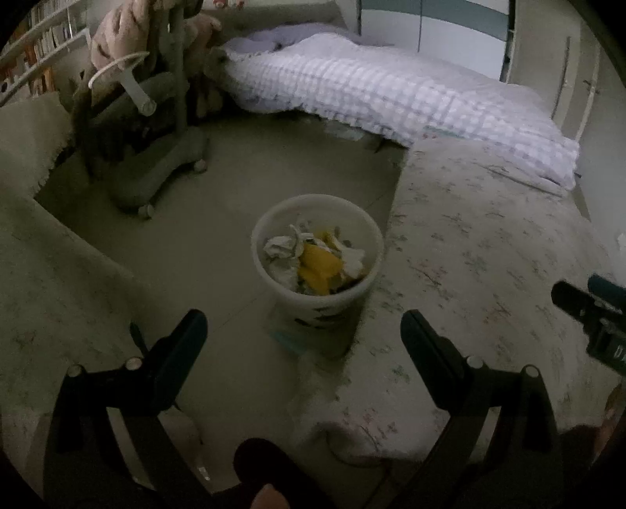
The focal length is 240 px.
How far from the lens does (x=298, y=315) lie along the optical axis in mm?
351

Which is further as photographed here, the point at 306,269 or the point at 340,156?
the point at 340,156

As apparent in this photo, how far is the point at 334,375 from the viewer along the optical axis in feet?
0.881

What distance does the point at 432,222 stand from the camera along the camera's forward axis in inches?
12.68

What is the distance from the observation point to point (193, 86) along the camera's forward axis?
3.578 ft

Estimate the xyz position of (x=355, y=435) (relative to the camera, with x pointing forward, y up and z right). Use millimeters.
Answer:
(174, -179, 50)

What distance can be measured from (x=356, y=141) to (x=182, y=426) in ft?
3.920

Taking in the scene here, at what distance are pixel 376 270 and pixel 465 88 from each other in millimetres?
721

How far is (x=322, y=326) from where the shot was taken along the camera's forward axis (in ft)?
1.253

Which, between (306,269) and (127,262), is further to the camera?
(127,262)

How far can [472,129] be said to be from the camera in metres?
0.429

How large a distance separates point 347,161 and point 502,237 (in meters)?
0.751

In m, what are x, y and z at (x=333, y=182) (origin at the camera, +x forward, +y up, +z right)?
(0.867, 0.239, 0.111)

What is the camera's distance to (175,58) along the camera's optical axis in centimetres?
70.5

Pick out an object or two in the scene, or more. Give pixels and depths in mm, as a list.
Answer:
- checked quilt [391,98]: 554 mm

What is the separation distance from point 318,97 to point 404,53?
99.0 centimetres

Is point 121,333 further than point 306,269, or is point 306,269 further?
point 121,333

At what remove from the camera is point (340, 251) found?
35.8 centimetres
